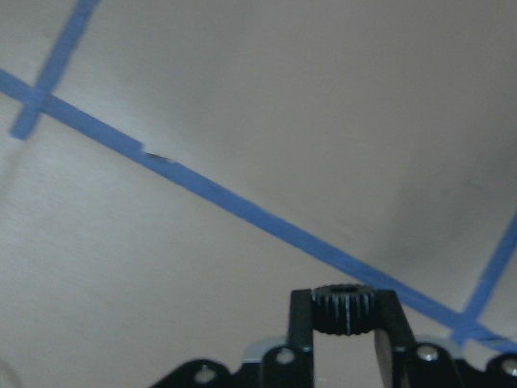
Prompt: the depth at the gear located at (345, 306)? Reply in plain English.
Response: The gear located at (345, 306) is at a depth of 14.3 cm.

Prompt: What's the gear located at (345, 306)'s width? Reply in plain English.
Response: The real width of the gear located at (345, 306) is roughly 2.0 cm.

